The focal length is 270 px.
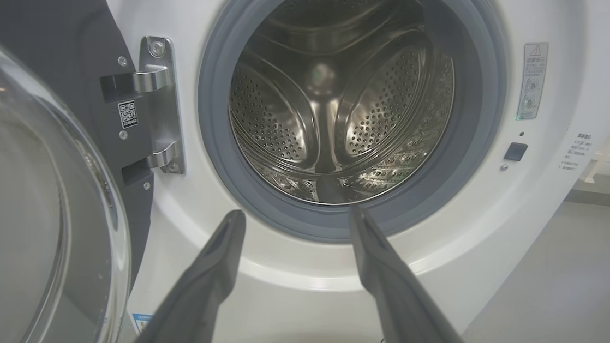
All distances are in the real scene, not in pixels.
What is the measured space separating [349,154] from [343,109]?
103 mm

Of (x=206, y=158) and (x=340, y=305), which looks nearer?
(x=206, y=158)

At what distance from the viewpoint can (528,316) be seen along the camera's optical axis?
0.623m

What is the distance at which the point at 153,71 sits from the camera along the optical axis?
22.4 centimetres

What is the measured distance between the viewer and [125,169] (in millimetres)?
225

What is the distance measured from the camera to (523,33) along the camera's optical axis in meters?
0.235

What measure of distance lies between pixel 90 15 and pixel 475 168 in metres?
0.369

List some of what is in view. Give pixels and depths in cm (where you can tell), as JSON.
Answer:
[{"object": "steel drum", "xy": [336, 103], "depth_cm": 56.1}, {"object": "washing machine door", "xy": [25, 222]}]

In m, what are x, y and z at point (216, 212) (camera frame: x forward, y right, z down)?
(0.313, -0.103, 0.049)

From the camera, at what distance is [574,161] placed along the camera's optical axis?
0.945 feet

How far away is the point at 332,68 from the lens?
1.729 ft

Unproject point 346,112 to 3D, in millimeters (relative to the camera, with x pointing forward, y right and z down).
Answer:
(567, 87, -125)

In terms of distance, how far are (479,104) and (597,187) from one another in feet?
4.646

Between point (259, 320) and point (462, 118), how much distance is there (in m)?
0.384

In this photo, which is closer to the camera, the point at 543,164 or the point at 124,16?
the point at 124,16

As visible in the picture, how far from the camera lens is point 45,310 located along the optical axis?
161mm

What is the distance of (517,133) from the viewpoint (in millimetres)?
286

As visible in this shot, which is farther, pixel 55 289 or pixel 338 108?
pixel 338 108
